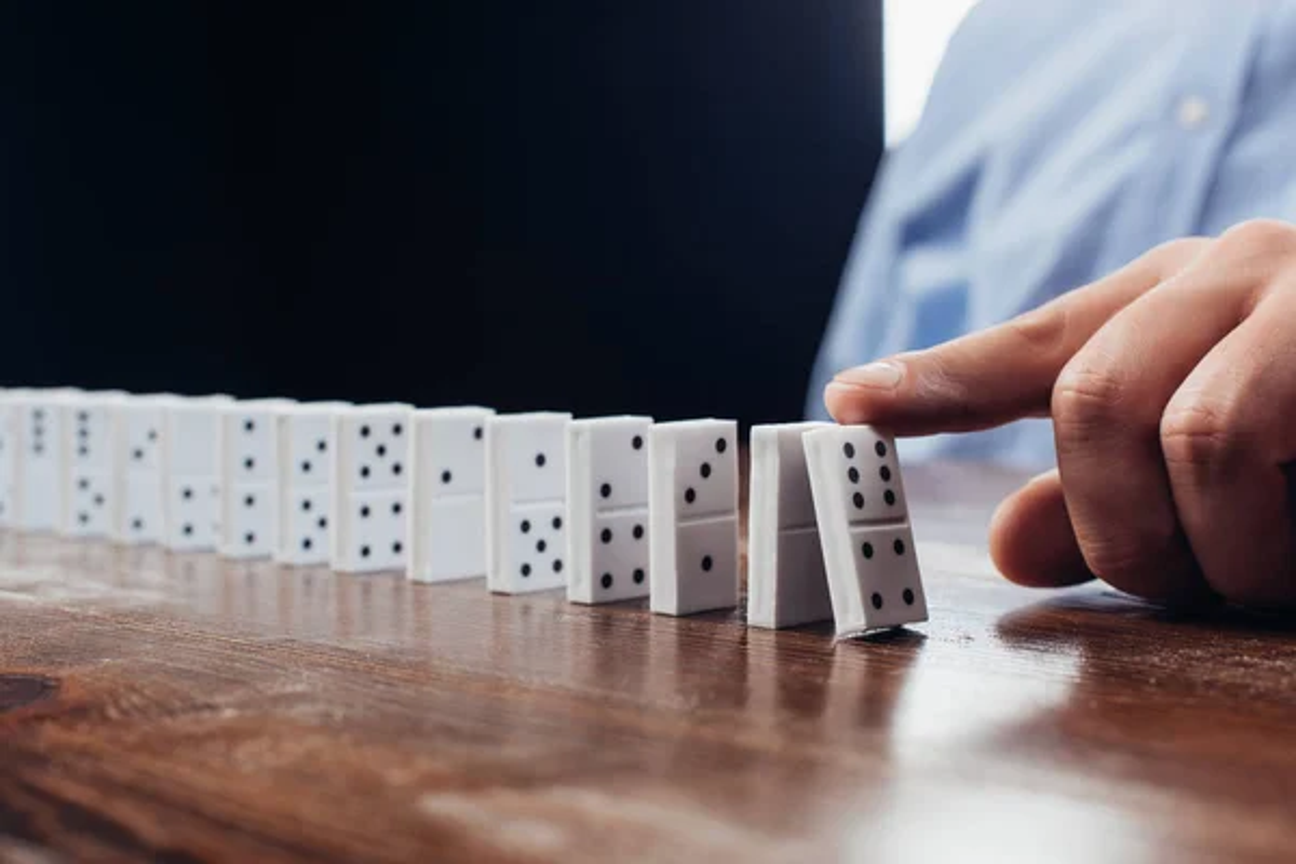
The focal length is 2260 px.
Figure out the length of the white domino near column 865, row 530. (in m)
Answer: It comes to about 0.04 meters.
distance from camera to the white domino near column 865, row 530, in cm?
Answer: The camera is 48 centimeters from the white domino near column 865, row 530.
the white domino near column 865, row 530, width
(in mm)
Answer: Approximately 19 millimeters.
